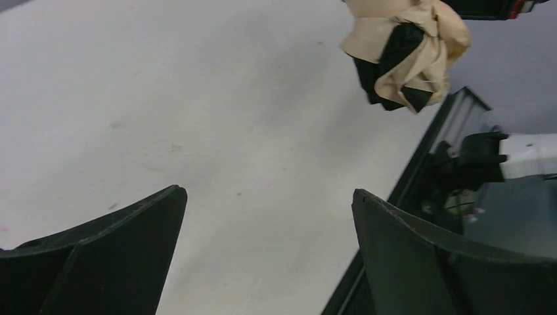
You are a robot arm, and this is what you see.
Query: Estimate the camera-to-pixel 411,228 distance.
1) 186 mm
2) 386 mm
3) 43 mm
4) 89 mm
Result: 4
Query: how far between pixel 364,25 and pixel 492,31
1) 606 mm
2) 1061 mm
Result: 1
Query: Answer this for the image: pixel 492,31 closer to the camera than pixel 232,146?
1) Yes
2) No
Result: 2
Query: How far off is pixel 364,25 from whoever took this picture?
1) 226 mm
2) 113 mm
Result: 1
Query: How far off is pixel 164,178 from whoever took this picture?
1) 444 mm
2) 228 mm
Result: 1
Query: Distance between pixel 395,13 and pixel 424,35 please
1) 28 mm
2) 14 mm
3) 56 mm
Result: 1
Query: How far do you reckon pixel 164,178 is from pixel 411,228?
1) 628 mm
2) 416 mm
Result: 2
